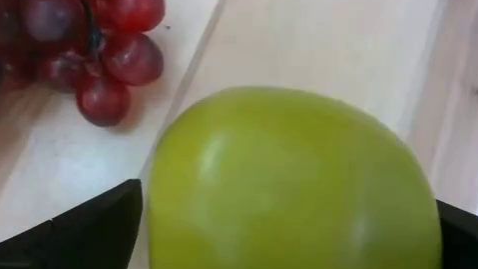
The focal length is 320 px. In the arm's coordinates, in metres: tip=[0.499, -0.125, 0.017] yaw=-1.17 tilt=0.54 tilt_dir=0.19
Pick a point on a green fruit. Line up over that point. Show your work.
Green fruit: at (294, 225)
Going straight down, the gripper lands at: (253, 193)
Error right in the picture ≈ -0.002 m
Error up in the picture ≈ -0.007 m
Picture right, in the arm's axes = (cos(yaw), sin(yaw)) = (cos(-1.17), sin(-1.17)) = (0.390, -0.921)
Picture up, in the arm's axes = (-sin(yaw), cos(yaw)) = (0.921, 0.390)
Move = error right * picture right + error up * picture up = -0.002 * (0.390, -0.921) + (-0.007) * (0.921, 0.390) = (-0.007, -0.001) m
Goal = tip + move = (0.499, -0.125) + (-0.007, -0.001) = (0.492, -0.126) m
Length of the move = sqrt((-0.007)^2 + (-0.001)^2) = 0.007 m
Lined up to begin with (within 0.02 m)? 0.007 < 0.02, so yes
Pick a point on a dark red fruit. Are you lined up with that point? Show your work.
Dark red fruit: at (104, 99)
Going straight down, the gripper lands at: (253, 193)
Error right in the picture ≈ -0.050 m
Error up in the picture ≈ 0.031 m
Picture right, in the arm's axes = (cos(yaw), sin(yaw)) = (cos(-1.17), sin(-1.17)) = (0.390, -0.921)
Picture up, in the arm's axes = (-sin(yaw), cos(yaw)) = (0.921, 0.390)
Move = error right * picture right + error up * picture up = -0.050 * (0.390, -0.921) + 0.031 * (0.921, 0.390) = (0.009, 0.058) m
Goal = tip + move = (0.499, -0.125) + (0.009, 0.058) = (0.508, -0.067) m
Length of the move = sqrt(0.009^2 + 0.058^2) = 0.059 m
Lined up (within 0.02 m)? 0.059 >= 0.02, so no
